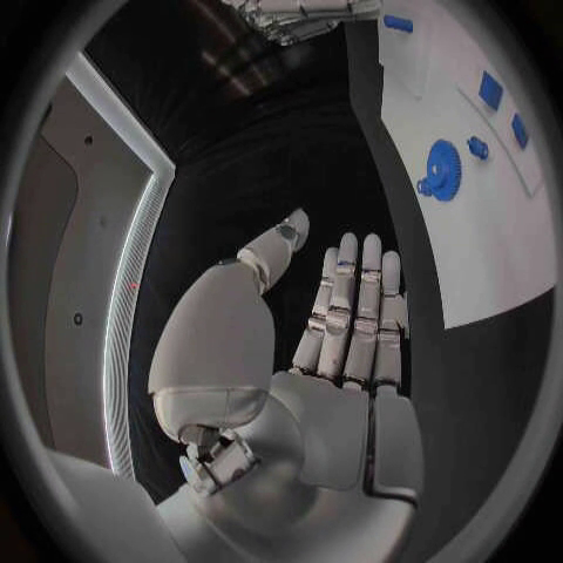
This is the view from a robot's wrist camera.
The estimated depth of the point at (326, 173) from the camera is 760 mm.
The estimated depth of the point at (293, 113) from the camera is 944 mm.
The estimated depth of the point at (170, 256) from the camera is 1099 mm.
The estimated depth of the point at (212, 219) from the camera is 989 mm.
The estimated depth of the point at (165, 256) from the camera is 1126 mm.
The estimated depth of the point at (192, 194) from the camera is 1151 mm.
